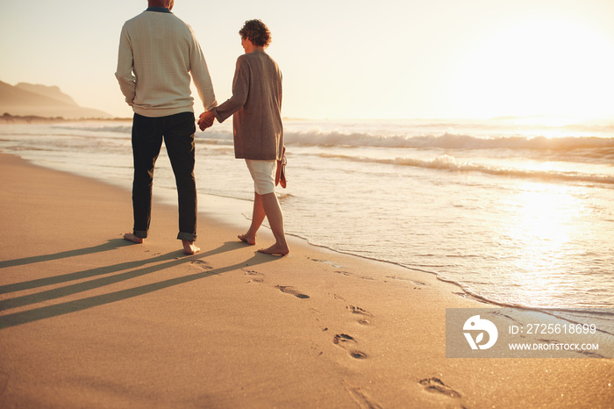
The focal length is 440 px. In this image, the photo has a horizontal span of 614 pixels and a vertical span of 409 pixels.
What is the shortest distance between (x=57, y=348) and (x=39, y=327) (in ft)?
0.77

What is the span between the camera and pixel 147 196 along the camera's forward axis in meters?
3.53

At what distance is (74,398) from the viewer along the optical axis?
148cm

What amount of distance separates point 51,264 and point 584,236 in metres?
4.38

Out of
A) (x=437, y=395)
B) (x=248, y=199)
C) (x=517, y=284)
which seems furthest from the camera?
(x=248, y=199)

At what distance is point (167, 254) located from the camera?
3.36 metres

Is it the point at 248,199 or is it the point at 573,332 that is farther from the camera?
the point at 248,199

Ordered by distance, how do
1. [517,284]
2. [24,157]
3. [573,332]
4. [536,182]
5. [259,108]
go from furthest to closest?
1. [24,157]
2. [536,182]
3. [259,108]
4. [517,284]
5. [573,332]

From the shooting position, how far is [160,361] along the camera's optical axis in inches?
68.2

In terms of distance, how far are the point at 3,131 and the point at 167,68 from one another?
94.7 ft

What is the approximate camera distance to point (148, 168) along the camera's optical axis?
11.4 ft

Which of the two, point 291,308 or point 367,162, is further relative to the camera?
point 367,162

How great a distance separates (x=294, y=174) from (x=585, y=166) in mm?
6547

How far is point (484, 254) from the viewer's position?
11.5 feet

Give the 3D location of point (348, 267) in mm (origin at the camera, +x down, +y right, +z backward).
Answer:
(454, 302, -3188)

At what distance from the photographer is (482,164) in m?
10.5

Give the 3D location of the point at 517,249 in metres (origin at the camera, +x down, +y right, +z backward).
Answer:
(0.38, 1.75, -3.65)

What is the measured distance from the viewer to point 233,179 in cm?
801

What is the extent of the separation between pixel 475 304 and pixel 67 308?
220cm

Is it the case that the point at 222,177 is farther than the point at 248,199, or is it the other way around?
the point at 222,177

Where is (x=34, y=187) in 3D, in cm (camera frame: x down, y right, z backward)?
(-23, -367, -592)

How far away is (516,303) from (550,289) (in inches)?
15.6

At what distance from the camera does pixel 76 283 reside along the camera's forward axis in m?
2.56
